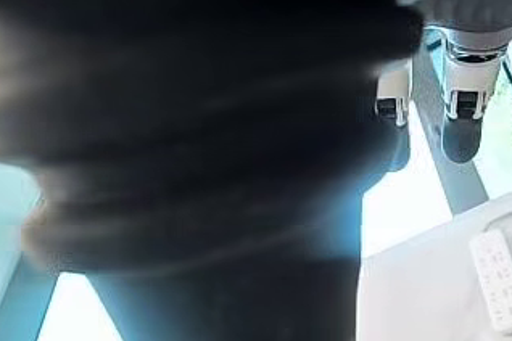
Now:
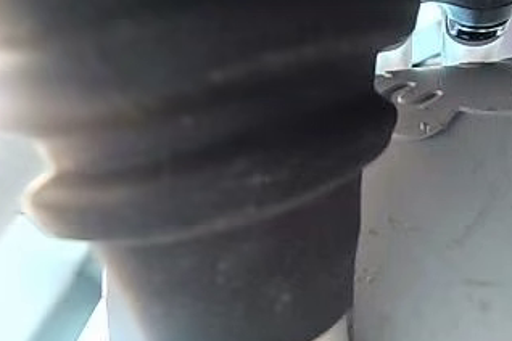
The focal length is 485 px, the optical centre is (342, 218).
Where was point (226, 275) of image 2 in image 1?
moved
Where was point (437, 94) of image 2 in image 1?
moved
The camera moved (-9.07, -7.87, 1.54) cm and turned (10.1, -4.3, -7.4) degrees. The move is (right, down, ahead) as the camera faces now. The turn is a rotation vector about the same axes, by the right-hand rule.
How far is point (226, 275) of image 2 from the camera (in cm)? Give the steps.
In image 1: it moved, so can't triangulate
Estimated depth: about 6.3 cm
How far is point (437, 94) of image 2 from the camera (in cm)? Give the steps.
In image 1: it moved, so can't triangulate
Estimated depth: about 9.0 cm
